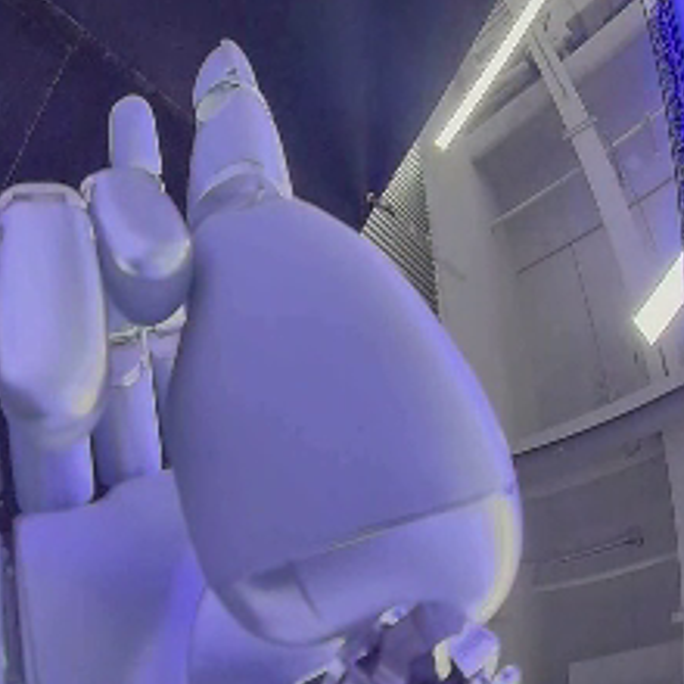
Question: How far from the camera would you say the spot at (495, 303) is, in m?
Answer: 2.685 meters

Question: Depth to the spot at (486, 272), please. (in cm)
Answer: 269.7 centimeters

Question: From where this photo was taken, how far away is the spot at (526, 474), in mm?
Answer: 1991 millimeters

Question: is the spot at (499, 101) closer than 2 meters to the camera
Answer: no

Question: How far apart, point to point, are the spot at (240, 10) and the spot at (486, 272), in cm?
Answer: 216.6 centimeters

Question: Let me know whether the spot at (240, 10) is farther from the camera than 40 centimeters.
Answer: yes

